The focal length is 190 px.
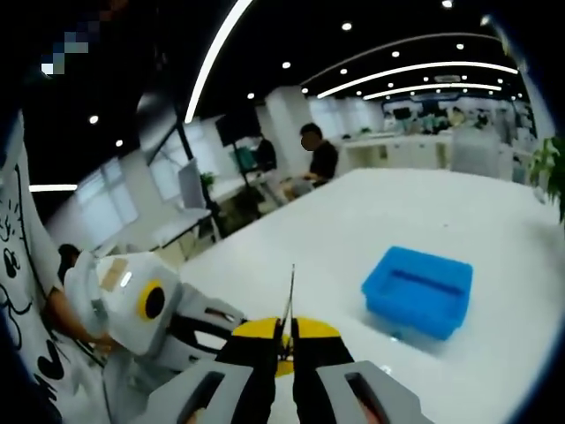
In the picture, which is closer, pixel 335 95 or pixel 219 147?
pixel 219 147

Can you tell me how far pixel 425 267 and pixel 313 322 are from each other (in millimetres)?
283

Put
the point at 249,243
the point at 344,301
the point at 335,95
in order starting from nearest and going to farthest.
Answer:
the point at 344,301
the point at 249,243
the point at 335,95

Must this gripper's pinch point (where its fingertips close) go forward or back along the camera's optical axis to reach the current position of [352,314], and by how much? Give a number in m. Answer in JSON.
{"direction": "forward", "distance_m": 0.145}

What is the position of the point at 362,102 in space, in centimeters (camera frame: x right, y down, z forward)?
(251.9, -405.2, 474.5)

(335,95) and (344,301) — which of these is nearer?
(344,301)

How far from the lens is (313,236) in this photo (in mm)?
546

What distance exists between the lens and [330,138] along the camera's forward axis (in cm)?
481.9

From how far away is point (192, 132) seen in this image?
3.491 meters

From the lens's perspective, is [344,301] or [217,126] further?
[217,126]

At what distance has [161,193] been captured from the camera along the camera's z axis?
3.513 metres

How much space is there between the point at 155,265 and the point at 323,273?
13.39 inches

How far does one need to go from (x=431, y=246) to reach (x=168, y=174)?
4514 millimetres

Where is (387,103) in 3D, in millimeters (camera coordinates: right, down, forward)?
(3129, -3754, 4199)

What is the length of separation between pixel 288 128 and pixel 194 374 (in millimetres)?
4123

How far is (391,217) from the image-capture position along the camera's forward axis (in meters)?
0.491

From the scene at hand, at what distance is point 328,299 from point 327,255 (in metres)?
0.139

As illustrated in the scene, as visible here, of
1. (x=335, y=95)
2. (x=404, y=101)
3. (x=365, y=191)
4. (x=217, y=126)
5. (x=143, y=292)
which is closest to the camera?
(x=143, y=292)

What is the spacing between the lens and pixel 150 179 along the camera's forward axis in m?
3.312

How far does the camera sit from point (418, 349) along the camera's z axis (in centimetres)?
16.4

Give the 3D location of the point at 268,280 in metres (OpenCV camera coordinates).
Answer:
(-0.039, 0.129, 0.424)

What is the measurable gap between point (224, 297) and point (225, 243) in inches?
12.85

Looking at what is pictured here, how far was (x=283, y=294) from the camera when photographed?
36.7 cm

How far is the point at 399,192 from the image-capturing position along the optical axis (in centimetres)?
62.7

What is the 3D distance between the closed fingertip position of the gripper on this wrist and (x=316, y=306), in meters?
0.212

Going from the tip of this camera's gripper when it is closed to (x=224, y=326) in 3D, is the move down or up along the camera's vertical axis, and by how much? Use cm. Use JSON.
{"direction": "down", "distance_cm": 2.4}

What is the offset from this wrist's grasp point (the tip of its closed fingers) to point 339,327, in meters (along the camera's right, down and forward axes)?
(0.082, 0.100, 0.131)
